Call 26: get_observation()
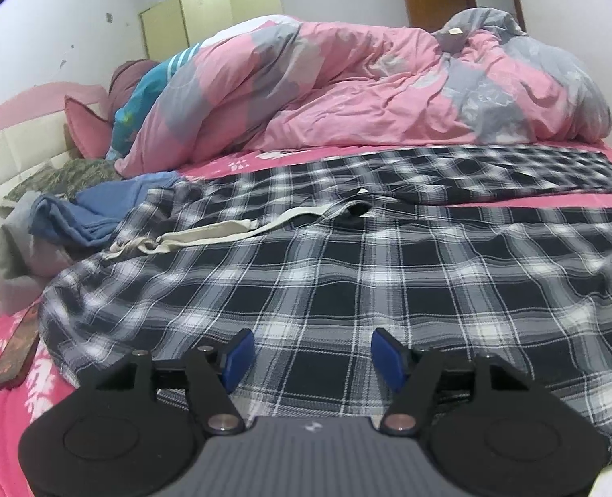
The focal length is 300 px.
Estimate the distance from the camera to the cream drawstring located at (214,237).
Close to 314 millimeters.
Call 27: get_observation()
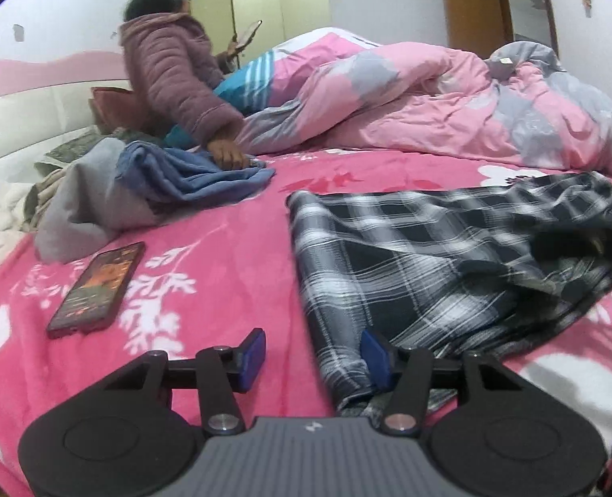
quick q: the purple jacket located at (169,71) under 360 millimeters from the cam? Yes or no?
No.
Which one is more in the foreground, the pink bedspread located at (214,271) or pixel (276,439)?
The closer one is pixel (276,439).
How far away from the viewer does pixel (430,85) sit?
766 millimeters from the camera.
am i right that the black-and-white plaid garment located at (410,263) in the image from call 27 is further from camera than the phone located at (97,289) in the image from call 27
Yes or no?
No.
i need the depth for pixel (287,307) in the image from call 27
Estimated at 200 millimeters.
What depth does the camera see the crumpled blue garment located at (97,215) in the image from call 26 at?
That's 396 millimeters.
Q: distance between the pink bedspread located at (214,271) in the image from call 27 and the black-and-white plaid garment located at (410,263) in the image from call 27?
Estimated: 161 millimeters.
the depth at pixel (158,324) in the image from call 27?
I'd estimate 189 millimeters.
